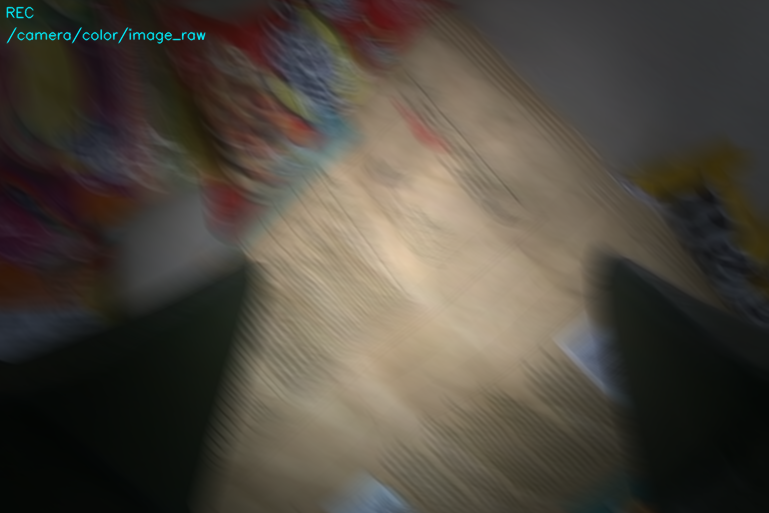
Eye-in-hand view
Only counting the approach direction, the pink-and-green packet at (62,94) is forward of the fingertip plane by 4.6 inches.
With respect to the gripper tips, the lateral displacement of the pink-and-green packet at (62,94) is 6.6 inches left.
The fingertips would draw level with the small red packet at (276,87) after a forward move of 4.4 inches.
